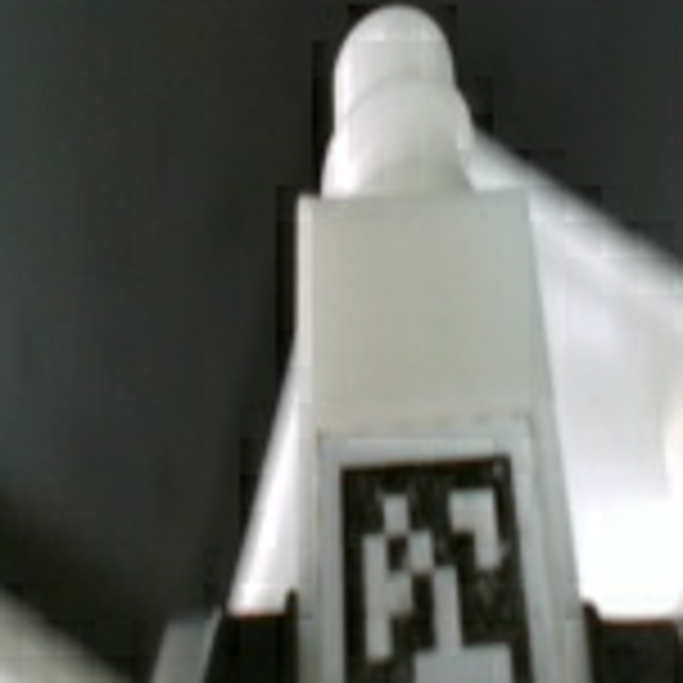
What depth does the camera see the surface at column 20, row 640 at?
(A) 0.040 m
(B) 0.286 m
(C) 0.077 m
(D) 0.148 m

(B) 0.286 m

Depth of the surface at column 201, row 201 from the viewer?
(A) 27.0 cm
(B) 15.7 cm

(A) 27.0 cm

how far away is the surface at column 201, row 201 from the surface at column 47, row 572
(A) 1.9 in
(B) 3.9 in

(B) 3.9 in

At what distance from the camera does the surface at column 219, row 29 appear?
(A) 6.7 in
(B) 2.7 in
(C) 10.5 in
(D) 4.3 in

(C) 10.5 in

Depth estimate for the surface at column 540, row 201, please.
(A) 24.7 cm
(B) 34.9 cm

(A) 24.7 cm

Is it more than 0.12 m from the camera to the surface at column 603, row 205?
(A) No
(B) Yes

(B) Yes

